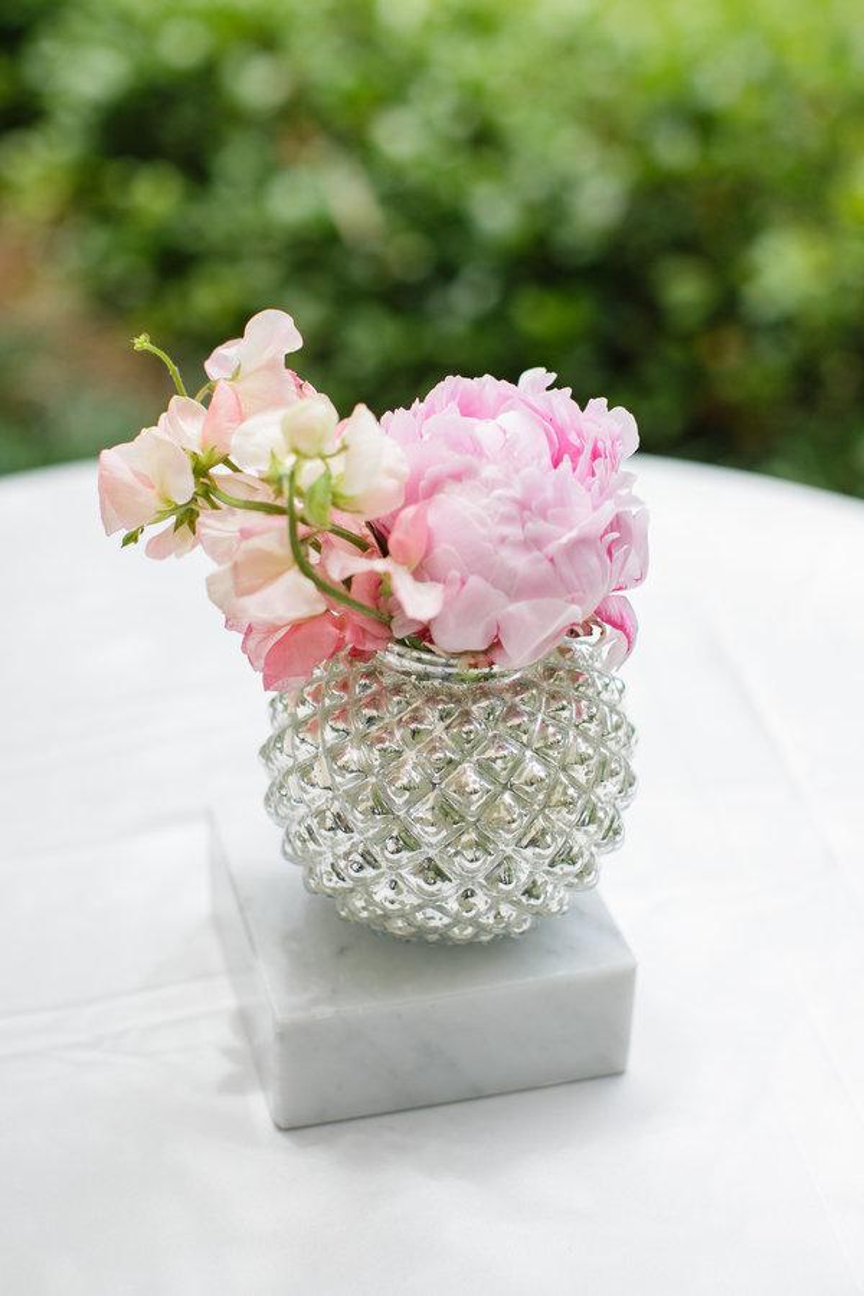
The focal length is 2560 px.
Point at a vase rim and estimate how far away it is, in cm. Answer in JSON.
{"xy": [478, 671], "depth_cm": 75.3}
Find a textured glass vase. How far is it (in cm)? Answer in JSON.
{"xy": [452, 788], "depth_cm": 75.8}
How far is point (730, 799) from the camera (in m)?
0.950
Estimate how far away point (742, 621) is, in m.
1.063
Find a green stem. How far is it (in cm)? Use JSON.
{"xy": [311, 570], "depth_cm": 70.9}
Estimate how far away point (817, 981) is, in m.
0.856
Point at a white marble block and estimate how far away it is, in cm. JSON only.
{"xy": [406, 994], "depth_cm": 79.2}
